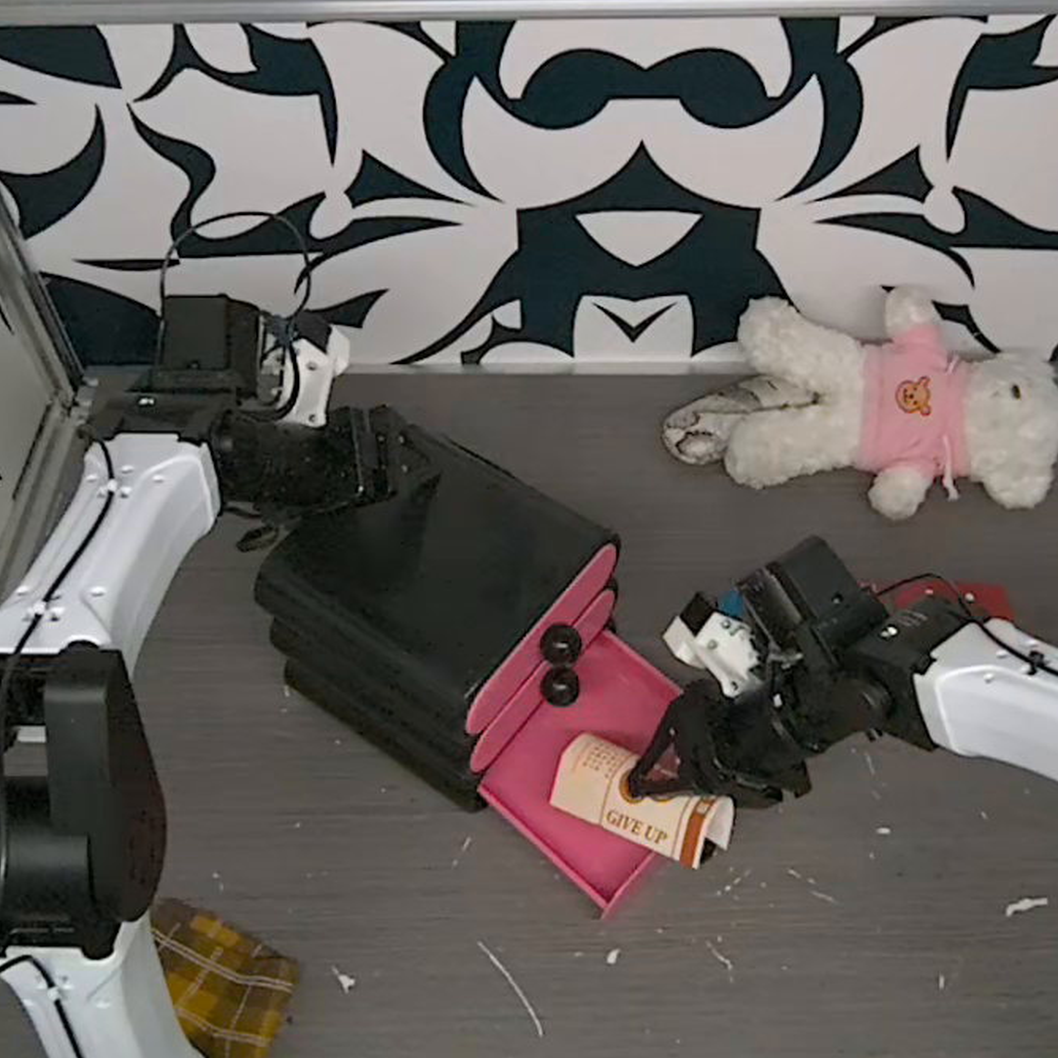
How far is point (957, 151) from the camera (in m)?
1.087
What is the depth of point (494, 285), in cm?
119.5
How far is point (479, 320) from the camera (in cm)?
122.4
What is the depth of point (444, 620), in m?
0.833
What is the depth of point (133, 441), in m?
0.653
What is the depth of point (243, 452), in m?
0.715
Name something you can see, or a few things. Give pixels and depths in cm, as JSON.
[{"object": "white teddy bear pink shirt", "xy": [905, 411], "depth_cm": 108.8}]
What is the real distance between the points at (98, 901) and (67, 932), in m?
0.025
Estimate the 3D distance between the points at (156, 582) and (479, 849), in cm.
40.6
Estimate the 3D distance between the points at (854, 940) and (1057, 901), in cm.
15.7
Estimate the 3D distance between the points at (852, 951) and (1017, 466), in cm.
46.4
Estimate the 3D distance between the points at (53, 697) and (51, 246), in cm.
77.3
